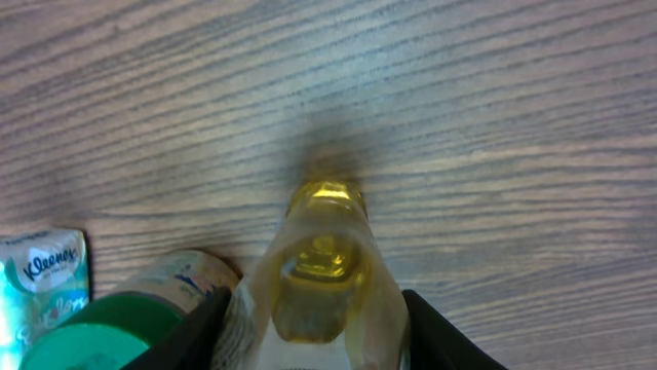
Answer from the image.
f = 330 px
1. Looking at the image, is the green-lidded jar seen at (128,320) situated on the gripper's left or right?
left
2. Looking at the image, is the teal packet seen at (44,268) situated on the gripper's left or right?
left
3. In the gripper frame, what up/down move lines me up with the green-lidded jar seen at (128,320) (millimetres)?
27mm down
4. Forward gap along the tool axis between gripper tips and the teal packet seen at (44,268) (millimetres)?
65mm
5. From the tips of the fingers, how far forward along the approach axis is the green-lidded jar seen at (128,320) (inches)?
0.7in
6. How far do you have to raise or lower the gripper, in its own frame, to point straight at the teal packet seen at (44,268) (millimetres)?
40mm down
